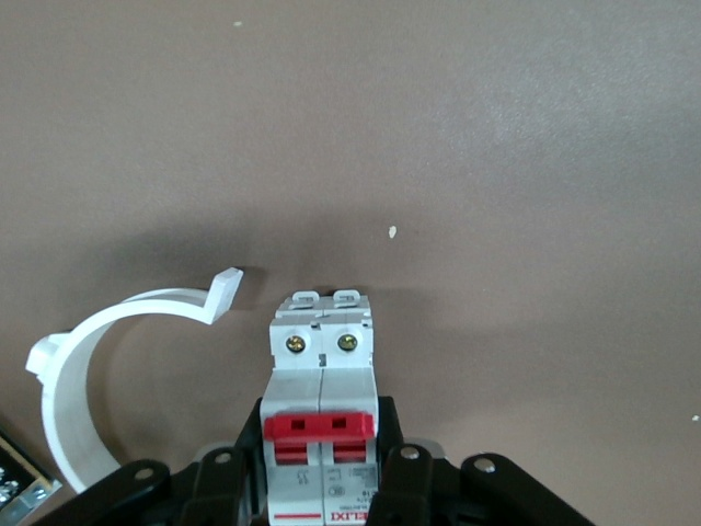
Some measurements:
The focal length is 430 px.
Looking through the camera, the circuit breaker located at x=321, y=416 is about 5.0 in away.
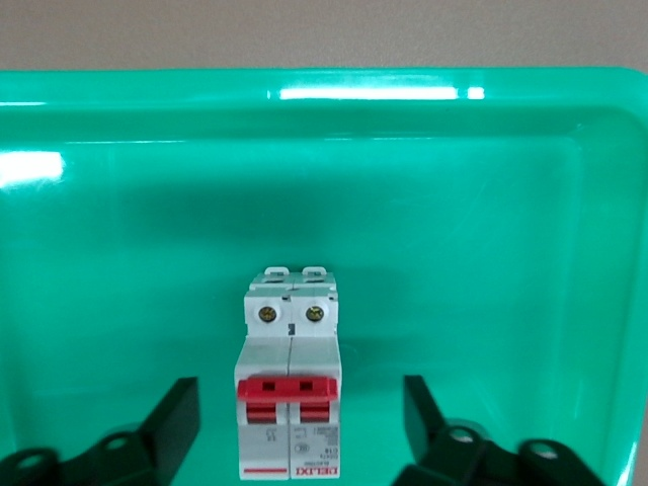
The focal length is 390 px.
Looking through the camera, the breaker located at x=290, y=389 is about 5.1 in away.
